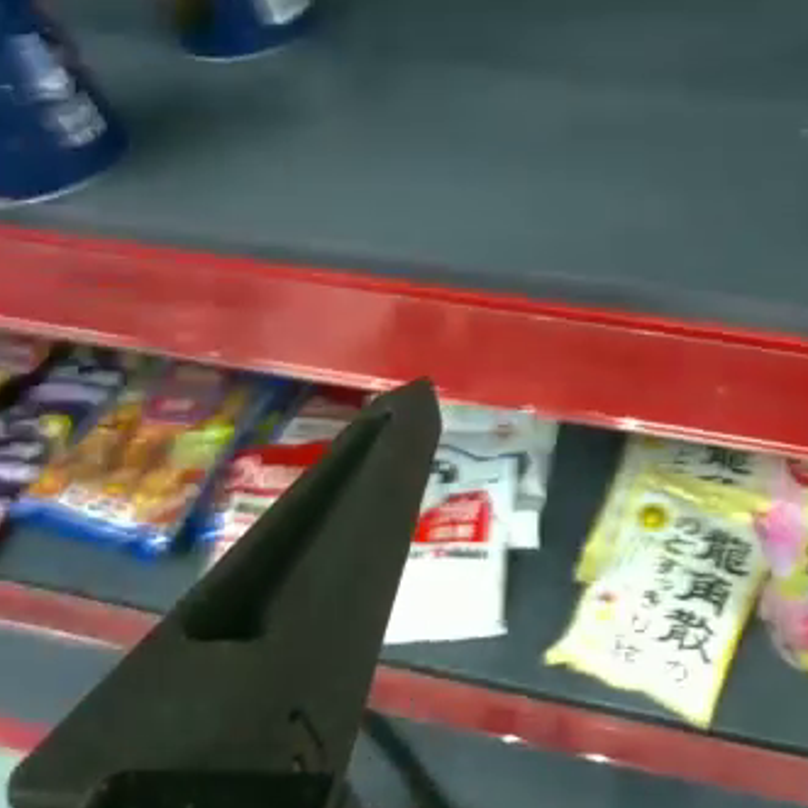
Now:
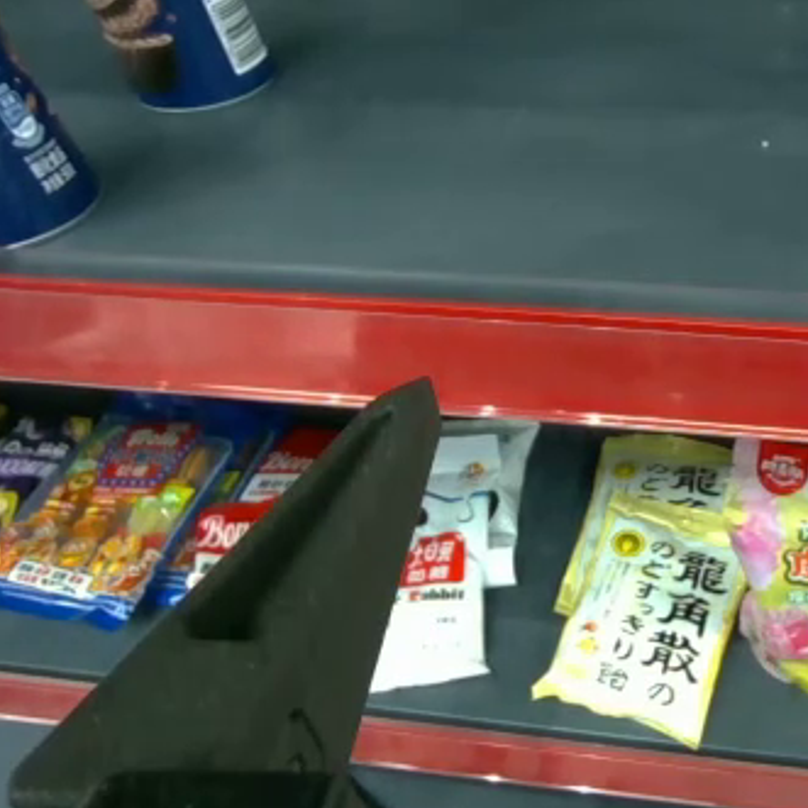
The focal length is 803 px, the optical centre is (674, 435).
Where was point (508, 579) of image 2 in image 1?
[532, 542]
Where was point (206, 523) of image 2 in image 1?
[243, 463]
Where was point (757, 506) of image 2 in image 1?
[784, 495]
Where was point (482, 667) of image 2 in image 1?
[500, 628]
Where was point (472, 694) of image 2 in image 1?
[488, 654]
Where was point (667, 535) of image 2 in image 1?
[693, 511]
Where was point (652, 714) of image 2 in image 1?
[665, 690]
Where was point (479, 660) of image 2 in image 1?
[498, 620]
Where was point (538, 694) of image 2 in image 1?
[552, 660]
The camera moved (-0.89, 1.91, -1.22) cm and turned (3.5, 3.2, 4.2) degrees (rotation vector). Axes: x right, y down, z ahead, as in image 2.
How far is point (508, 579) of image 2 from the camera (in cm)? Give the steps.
In image 1: (532, 542)
Lens distortion: small
Without the rotation = (532, 542) rotated by (-3.5, -3.2, -4.2) degrees = (494, 606)
Parallax in y = 606 − 579 = 27 px
Pixels from centre = 606 − 435 = 171 px
Depth = (focal length × move down − pixels from centre × move ahead) / parallax = (803 × 1.91 − 171 × (-1.22)) / 27 = (1533.73 − (-208.62)) / 27 = 1742.35 / 27 = 64.5 cm
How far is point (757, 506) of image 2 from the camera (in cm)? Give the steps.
In image 1: (784, 495)
Lens distortion: small
Without the rotation = (784, 495) rotated by (-3.5, -3.2, -4.2) degrees = (745, 537)
Parallax in y = 537 − 506 = 31 px
Pixels from centre = 537 − 435 = 102 px
Depth = (focal length × move down − pixels from centre × move ahead) / parallax = (803 × 1.91 − 102 × (-1.22)) / 31 = (1533.73 − (-124.44)) / 31 = 1658.17 / 31 = 53.5 cm
